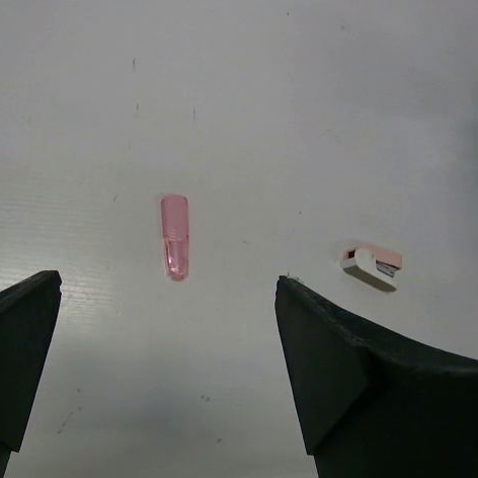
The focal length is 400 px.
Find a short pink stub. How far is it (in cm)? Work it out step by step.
Position in the image: (175, 222)
Edge pixels: (173, 194), (178, 280)
Span in pixels = sqrt((178 - 173)**2 + (280 - 194)**2) = 86 px
True span ~ 8.6 cm
Distance = focal length * true span / span in pixels = 400 * 8.6 / 86 = 40.0 cm
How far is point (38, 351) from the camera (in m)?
0.130
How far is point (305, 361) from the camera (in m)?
0.113
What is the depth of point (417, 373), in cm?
6.0
